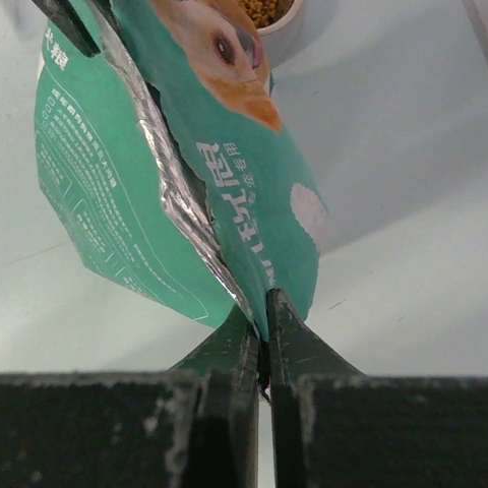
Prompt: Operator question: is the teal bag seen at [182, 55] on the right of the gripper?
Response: no

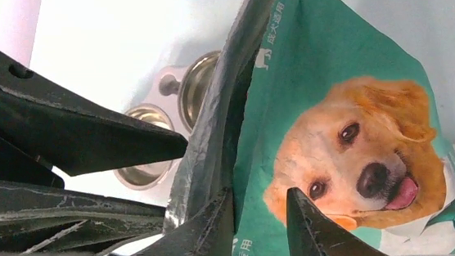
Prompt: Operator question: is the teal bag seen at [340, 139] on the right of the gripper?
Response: yes

